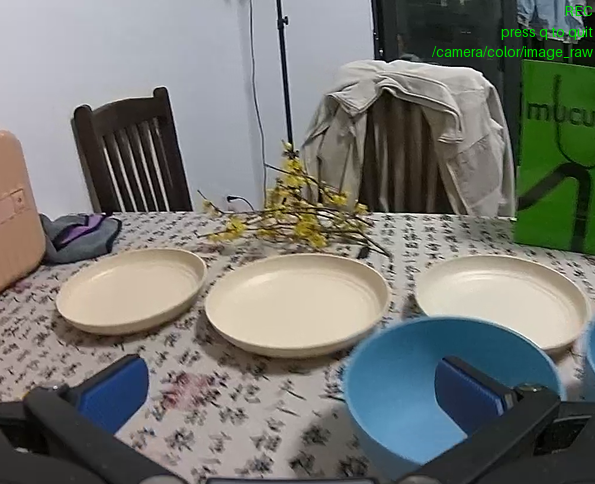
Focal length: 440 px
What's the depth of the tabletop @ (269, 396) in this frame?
0.375 metres
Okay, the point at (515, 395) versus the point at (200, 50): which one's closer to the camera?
The point at (515, 395)
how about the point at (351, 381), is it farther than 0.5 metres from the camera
No
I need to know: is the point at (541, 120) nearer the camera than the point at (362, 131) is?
Yes
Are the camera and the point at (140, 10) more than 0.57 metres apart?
Yes
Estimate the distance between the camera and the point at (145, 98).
1.208 metres
